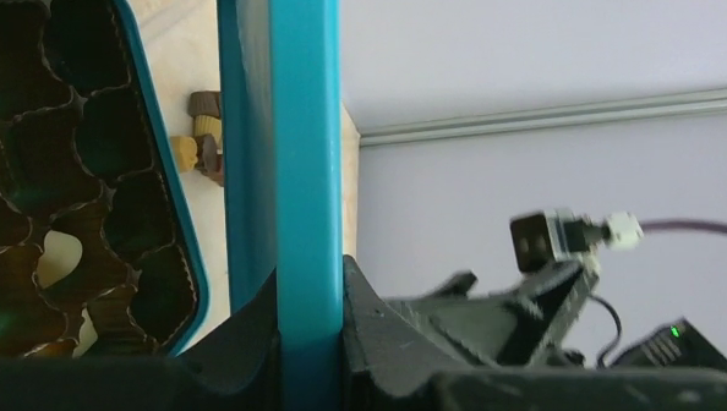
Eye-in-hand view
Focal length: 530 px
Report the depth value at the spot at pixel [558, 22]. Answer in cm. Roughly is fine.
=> 71cm
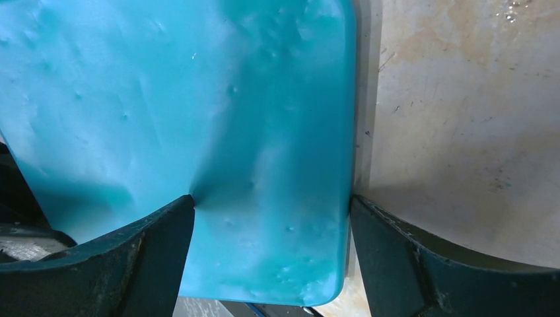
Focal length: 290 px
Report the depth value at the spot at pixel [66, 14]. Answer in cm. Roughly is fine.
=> 12cm
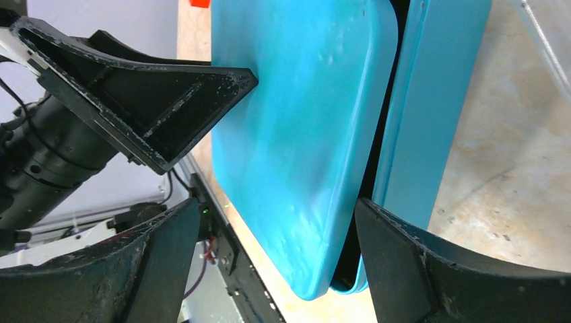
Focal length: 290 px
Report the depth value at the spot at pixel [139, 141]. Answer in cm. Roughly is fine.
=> 17cm
